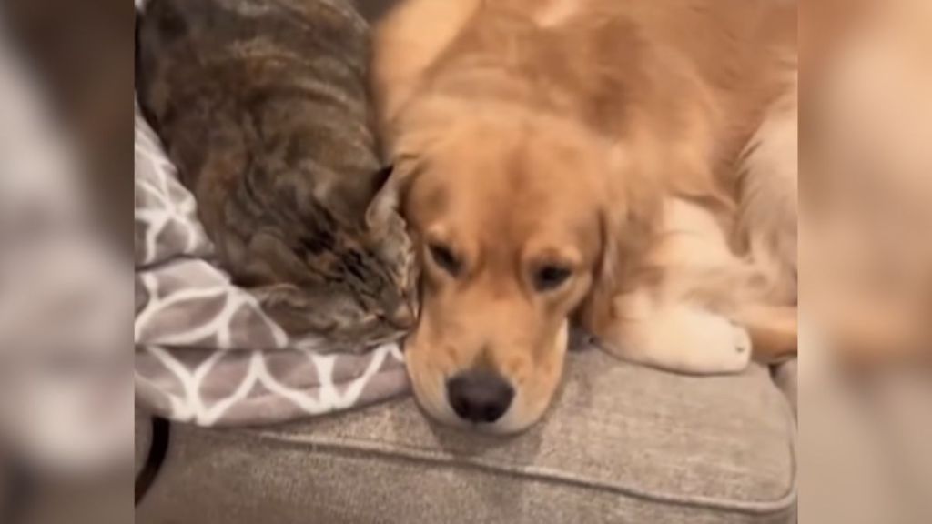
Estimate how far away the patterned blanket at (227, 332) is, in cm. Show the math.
Endpoints: (135, 143), (409, 391)
Physical span ≈ 30.1 cm
Span in pixels = √((409 - 135)² + (391 - 143)²) = 370 px
Focal length ≈ 1130 px
Depth = focal length · physical span / span in pixels = 1130 · 30.1 / 370 = 91.9 cm
